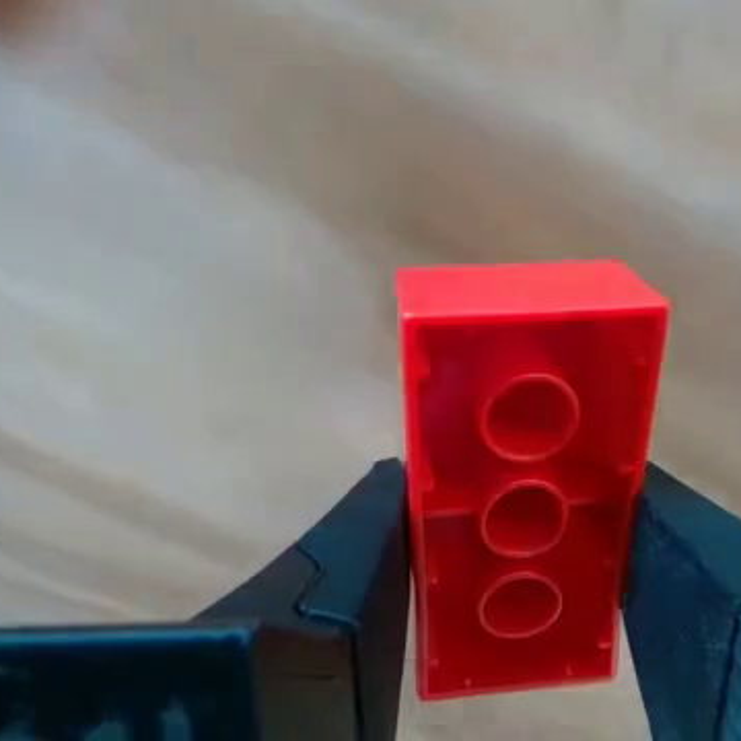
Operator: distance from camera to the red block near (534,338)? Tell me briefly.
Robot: Approximately 0.079 m.
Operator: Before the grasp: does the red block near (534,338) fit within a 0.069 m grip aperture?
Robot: Yes
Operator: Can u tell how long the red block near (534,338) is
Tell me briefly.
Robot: Around 0.063 m long.
